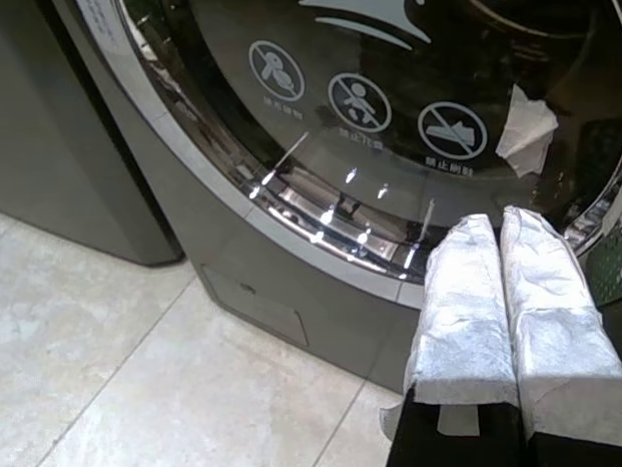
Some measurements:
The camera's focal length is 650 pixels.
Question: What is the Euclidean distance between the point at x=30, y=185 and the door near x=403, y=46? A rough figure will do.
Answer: 81 cm.

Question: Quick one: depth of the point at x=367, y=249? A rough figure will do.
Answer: 66 cm.

